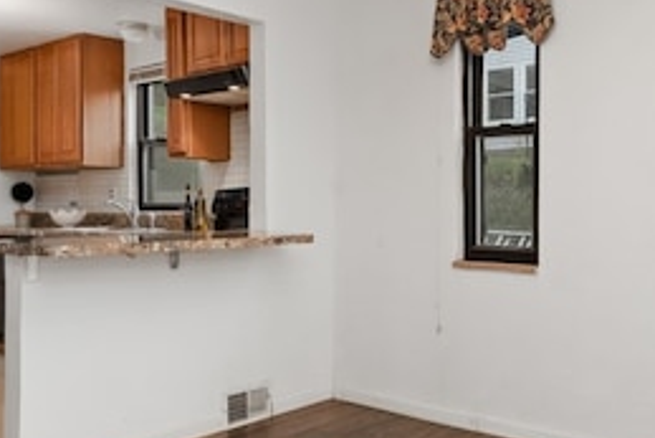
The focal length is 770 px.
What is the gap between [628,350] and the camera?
3374mm

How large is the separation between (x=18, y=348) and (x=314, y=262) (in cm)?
172

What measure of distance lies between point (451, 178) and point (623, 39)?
1.15 m

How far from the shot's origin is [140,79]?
6.46m

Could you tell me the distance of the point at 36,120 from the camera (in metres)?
6.58

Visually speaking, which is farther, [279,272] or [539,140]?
[279,272]

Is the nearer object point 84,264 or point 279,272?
point 84,264

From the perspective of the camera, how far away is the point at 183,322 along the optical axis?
400cm

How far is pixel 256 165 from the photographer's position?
436 centimetres

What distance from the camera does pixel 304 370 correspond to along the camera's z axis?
4568mm

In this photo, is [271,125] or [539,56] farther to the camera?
[271,125]

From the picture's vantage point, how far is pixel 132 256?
3759mm

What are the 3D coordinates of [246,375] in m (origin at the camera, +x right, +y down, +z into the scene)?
(-0.42, 0.85, 4.27)

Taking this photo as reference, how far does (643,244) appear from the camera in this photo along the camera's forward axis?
10.9 ft

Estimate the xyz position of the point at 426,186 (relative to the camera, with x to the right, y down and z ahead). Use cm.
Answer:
(55, -18, 417)

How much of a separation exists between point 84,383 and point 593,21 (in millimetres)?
2843

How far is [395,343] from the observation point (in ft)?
14.3

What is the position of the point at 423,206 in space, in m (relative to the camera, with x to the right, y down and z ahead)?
(0.54, -0.07, 4.19)

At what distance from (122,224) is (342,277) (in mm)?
2448

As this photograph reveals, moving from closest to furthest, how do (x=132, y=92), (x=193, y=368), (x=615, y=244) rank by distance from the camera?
(x=615, y=244)
(x=193, y=368)
(x=132, y=92)

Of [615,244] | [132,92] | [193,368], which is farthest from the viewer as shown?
[132,92]

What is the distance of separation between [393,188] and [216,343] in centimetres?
127

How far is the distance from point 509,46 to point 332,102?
1.20 m
